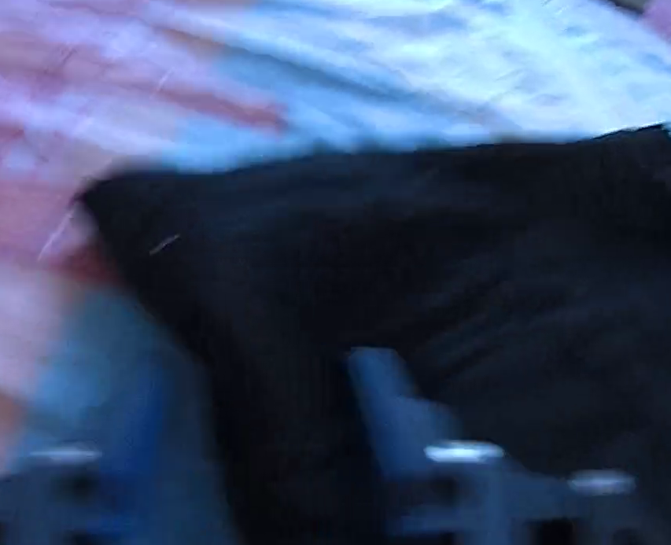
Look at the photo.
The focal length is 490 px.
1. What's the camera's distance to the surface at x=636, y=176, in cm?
about 20.1 cm
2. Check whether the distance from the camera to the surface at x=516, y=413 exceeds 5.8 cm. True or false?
true
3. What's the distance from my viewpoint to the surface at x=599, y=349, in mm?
about 140 mm
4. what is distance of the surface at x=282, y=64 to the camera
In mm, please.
about 287 mm
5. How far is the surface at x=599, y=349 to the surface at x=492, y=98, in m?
about 0.248 m
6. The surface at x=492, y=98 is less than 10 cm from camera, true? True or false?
false
